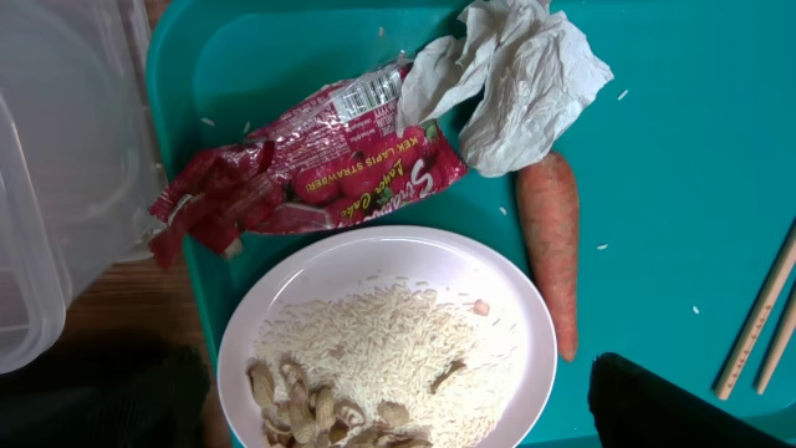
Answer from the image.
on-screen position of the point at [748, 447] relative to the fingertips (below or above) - Below
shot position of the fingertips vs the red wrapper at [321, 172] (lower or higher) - Lower
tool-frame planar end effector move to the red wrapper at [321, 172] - Left 3 cm and up 1 cm
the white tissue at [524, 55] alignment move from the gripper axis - Right 4 cm and up 6 cm
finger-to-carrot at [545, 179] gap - 13 cm
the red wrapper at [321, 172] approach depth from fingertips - 10 cm
